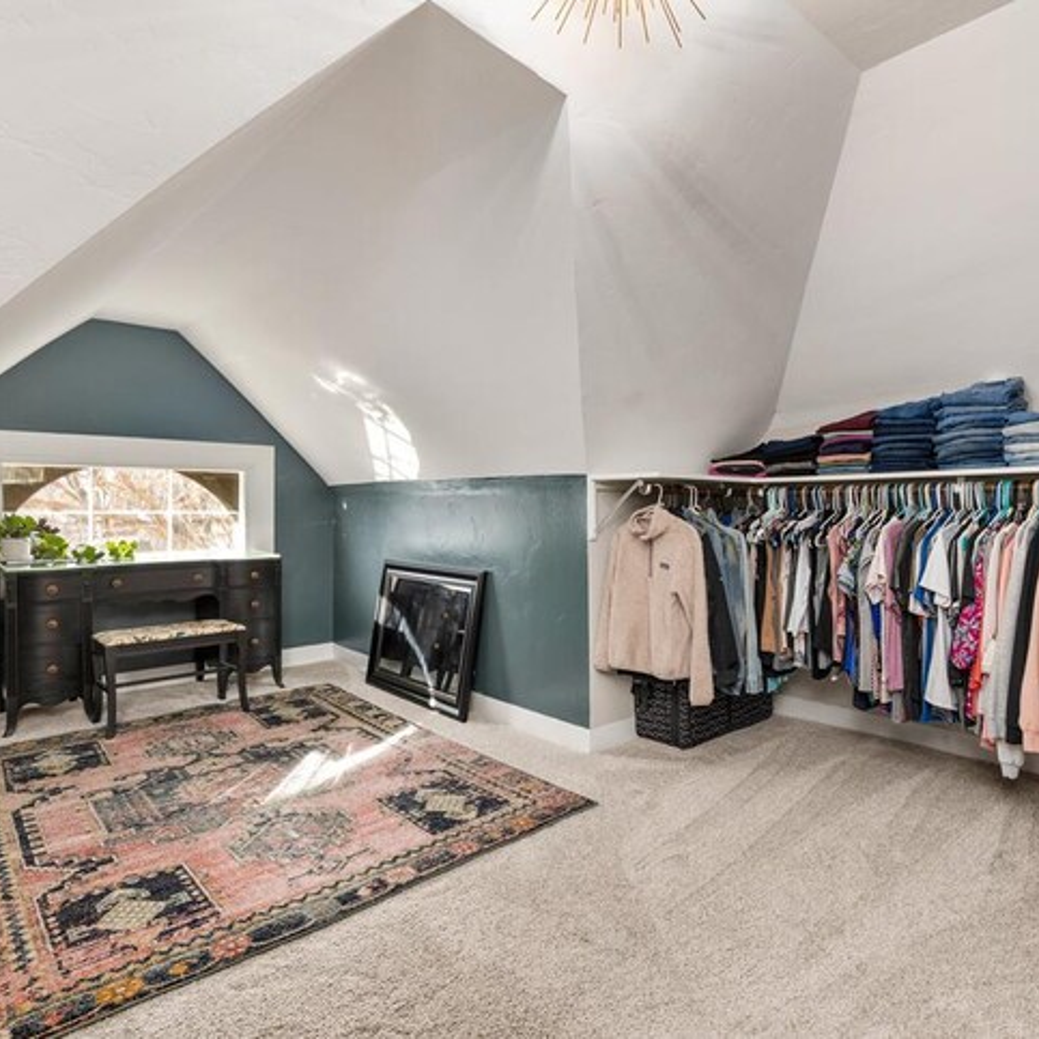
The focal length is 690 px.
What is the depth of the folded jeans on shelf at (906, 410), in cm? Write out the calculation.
Opposite edges: (878, 411), (936, 410)
True size ≈ 27.2 cm
Size in pixels = √((936 - 878)² + (411 - 410)²) = 58 px
Depth = focal length · true size / size in pixels = 690 · 27.2 / 58 = 323.6 cm
